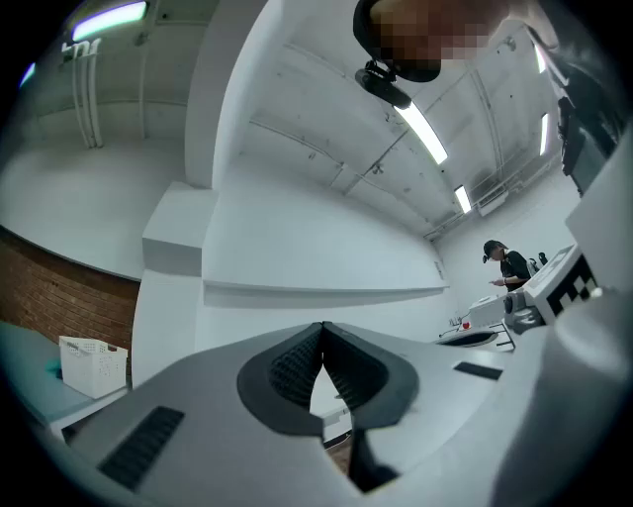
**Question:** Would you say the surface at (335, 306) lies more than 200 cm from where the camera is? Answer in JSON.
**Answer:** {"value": false}

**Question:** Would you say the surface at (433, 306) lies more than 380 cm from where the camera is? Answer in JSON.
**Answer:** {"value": false}

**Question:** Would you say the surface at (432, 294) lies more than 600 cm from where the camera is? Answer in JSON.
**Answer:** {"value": false}

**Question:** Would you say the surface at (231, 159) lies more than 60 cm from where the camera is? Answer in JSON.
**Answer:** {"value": true}

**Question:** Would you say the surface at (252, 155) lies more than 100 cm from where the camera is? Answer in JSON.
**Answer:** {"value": true}

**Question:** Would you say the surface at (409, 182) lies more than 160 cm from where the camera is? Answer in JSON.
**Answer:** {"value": true}

